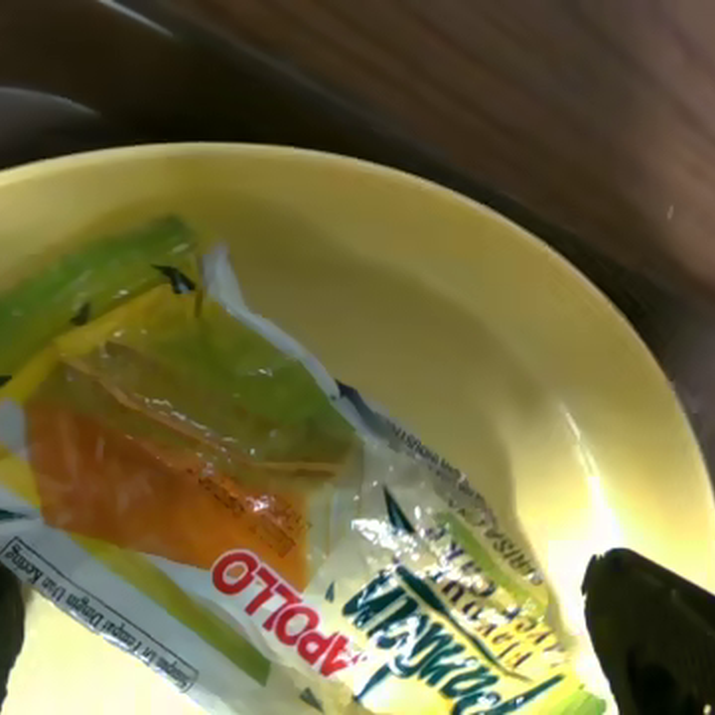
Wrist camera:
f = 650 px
### How far should the hand move laterally to line up with the small green-and-yellow printed wrapper at pixel (195,477)? Measure in inches.
Approximately 0.5 inches to the left.

### What's the along-axis gap between the gripper tips and the round yellow plate at pixel (531,358)? Measure in inches.
1.1 inches or so.

### Work out how much the end effector should move sideways and vertically to point at the round yellow plate at pixel (531,358). Measure in inches.
Move the gripper 1.6 inches to the right and 0.9 inches up.

### To aim the TCP right at the small green-and-yellow printed wrapper at pixel (195,477), is that up or down in the image?
Up, in the image.

